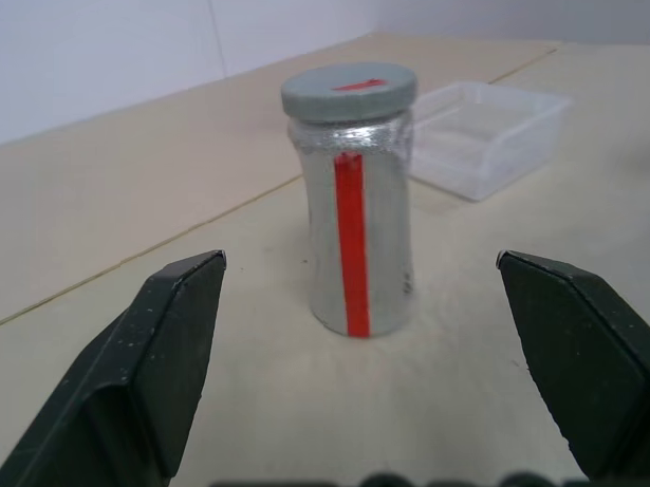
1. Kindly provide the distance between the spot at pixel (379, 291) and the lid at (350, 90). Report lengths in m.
Just about 0.083 meters.
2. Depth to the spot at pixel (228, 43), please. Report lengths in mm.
It's 670 millimeters away.
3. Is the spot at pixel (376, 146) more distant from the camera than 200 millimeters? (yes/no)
no
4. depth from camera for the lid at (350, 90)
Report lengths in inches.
5.6 inches or so.
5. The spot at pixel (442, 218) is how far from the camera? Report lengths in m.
Around 0.262 meters.
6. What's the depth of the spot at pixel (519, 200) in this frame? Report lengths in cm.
It's 27.0 centimeters away.
